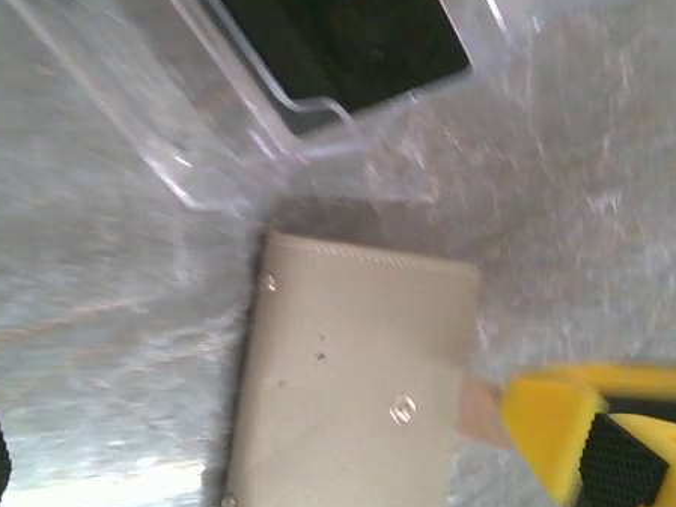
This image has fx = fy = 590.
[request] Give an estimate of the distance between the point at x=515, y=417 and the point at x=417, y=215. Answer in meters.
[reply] Best guess: 0.082m.
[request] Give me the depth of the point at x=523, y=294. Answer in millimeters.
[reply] 283mm or so.
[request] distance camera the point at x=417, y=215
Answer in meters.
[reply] It's about 0.236m away.
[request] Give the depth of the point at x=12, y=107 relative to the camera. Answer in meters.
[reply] Maybe 0.143m.
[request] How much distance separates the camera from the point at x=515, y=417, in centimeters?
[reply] Close to 19.5cm.
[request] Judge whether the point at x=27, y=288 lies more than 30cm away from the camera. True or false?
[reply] False
